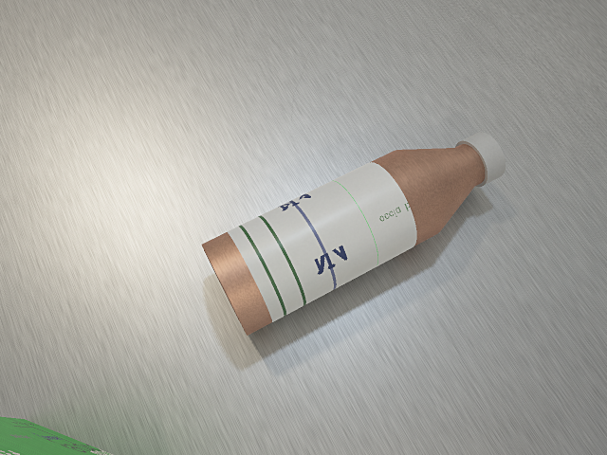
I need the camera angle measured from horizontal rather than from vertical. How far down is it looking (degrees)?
67
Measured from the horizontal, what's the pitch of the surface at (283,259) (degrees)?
17
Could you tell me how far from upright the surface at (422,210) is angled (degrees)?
49
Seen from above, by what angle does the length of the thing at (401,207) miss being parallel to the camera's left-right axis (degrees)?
29
